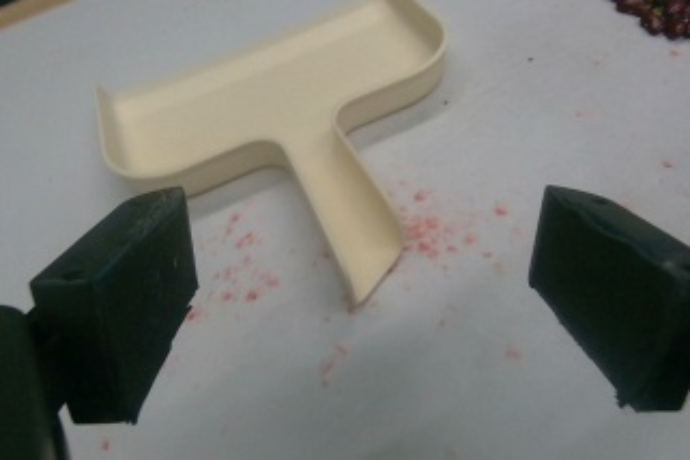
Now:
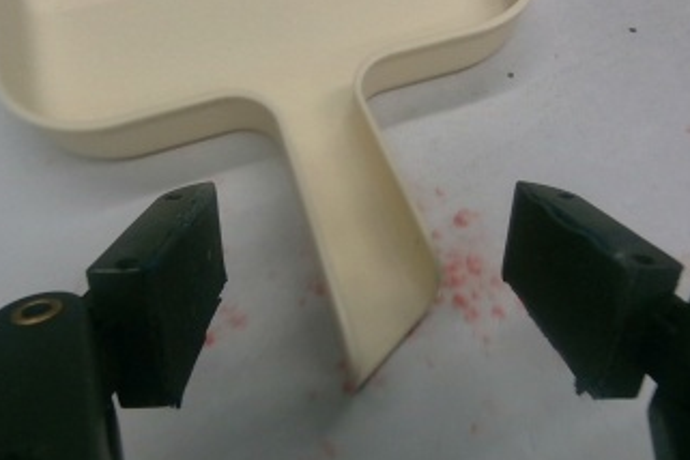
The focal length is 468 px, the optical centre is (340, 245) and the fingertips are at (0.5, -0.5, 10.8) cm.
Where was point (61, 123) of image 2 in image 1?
[143, 173]
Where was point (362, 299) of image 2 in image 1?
[356, 255]
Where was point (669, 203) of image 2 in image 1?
[569, 162]
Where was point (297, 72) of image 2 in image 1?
[298, 124]
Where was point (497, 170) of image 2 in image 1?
[442, 162]
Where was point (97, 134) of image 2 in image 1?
[171, 176]
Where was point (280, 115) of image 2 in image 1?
[287, 148]
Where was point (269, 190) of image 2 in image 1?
[286, 201]
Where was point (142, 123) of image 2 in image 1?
[199, 166]
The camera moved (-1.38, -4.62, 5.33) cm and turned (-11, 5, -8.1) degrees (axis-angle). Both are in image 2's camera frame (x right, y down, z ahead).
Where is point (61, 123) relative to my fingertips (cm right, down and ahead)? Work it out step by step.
Match in image 1: (143, 173)
Lens distortion: small
With the camera's turn undone = (143, 173) rotated by (11, -5, 8.1) degrees = (100, 38)
Disparity in y = 38 - 123 = -85 px
Pixels from centre = 38 - 245 = -207 px
Depth = (focal length * move down - pixels from centre * move ahead) / disparity = (468 * (-4.62) - (-207) * 5.33) / (-85) = (-2162.16 - (-1103.31)) / (-85) = -1058.85 / (-85) = 12.5 cm
Right of the camera = (x - centre x) * depth / focal length = (61 - 340) * 12.5 / 468 = -7.5 cm
Down from the camera = (y - centre y) * depth / focal length = (123 - 245) * 12.5 / 468 = -3.3 cm
From the fingertips = (right, down, depth) - fingertips = (-7.5, -3.3, 12.5) - (0.5, -0.5, 10.8) = (-8.0, -2.8, 1.7) cm
If I closed now, would that point be between the fingertips? no
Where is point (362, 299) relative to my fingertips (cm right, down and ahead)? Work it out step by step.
Match in image 1: (356, 255)
Lens distortion: small
With the camera's turn undone = (356, 255) rotated by (11, -5, 8.1) degrees = (320, 164)
Disparity in y = 164 - 299 = -135 px
Pixels from centre = 164 - 245 = -81 px
Depth = (focal length * move down - pixels from centre * move ahead) / disparity = (468 * (-4.62) - (-81) * 5.33) / (-135) = (-2162.16 - (-431.73)) / (-135) = -1730.43 / (-135) = 12.8 cm
Right of the camera = (x - centre x) * depth / focal length = (362 - 340) * 12.8 / 468 = 0.6 cm
Down from the camera = (y - centre y) * depth / focal length = (299 - 245) * 12.8 / 468 = 1.5 cm
From the fingertips = (right, down, depth) - fingertips = (0.6, 1.5, 12.8) - (0.5, -0.5, 10.8) = (0.1, 2.0, 2.0) cm
If I closed now, would that point be between the fingertips? no
